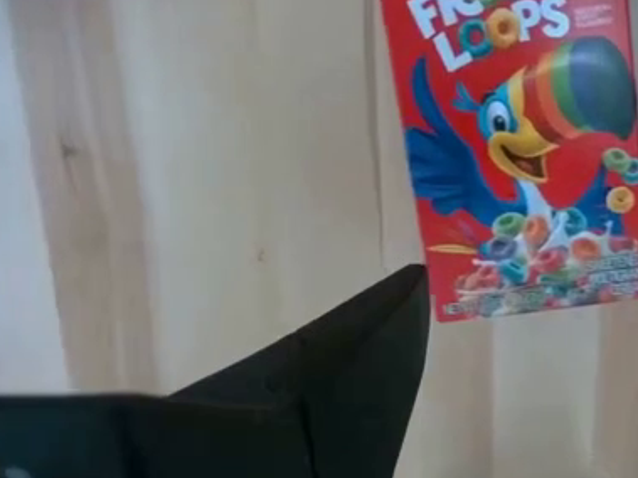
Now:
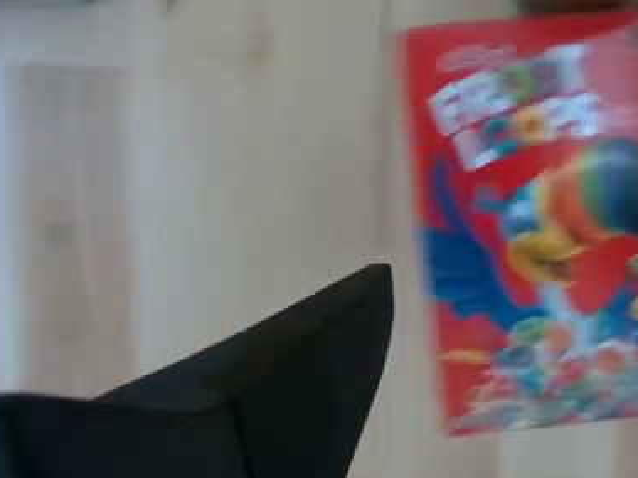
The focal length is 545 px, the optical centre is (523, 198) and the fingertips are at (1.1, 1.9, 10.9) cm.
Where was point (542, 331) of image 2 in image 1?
[521, 224]
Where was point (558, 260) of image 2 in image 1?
[533, 157]
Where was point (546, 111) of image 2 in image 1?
[517, 13]
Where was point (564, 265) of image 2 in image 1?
[539, 161]
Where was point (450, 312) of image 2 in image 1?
[435, 208]
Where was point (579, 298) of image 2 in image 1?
[554, 193]
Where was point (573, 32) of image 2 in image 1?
out of view
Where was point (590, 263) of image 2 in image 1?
[563, 159]
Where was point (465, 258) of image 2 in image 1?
[447, 156]
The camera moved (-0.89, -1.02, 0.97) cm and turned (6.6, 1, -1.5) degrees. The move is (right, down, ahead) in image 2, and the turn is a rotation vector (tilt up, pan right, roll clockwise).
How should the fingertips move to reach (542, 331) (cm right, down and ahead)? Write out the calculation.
Same point in image 1: (521, 224)
Lens distortion: small
Corrected for the turn = (521, 224) rotated by (-6.6, -1, 1.5) degrees = (510, 287)
Disparity in y = 287 − 331 = -44 px
Pixels from centre = 287 − 198 = 89 px
Depth = (focal length × move down − pixels from centre × move ahead) / disparity = (545 × (-1.02) − 89 × 0.97) / (-44) = (-555.9 − 86.33) / (-44) = -642.23 / (-44) = 14.6 cm
Right of the camera = (x − centre x) × depth / focal length = (542 − 523) × 14.6 / 545 = 0.5 cm
Down from the camera = (y − centre y) × depth / focal length = (331 − 198) × 14.6 / 545 = 3.6 cm
Offset = (right, down, depth) − fingertips = (0.5, 3.6, 14.6) − (1.1, 1.9, 10.9) = (-0.6, 1.7, 3.7) cm
Would closing now pinch that exact spot? no
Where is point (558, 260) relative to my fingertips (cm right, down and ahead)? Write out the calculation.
Same point in image 1: (533, 157)
Lens distortion: small
Corrected for the turn = (533, 157) rotated by (-6.6, -1, 1.5) degrees = (524, 220)
Disparity in y = 220 − 260 = -40 px
Pixels from centre = 220 − 198 = 22 px
Depth = (focal length × move down − pixels from centre × move ahead) / disparity = (545 × (-1.02) − 22 × 0.97) / (-40) = (-555.9 − 21.34) / (-40) = -577.24 / (-40) = 14.4 cm
Right of the camera = (x − centre x) × depth / focal length = (558 − 523) × 14.4 / 545 = 0.9 cm
Down from the camera = (y − centre y) × depth / focal length = (260 − 198) × 14.4 / 545 = 1.6 cm
Offset = (right, down, depth) − fingertips = (0.9, 1.6, 14.4) − (1.1, 1.9, 10.9) = (-0.2, -0.3, 3.5) cm
Would closing now pinch that exact spot? no
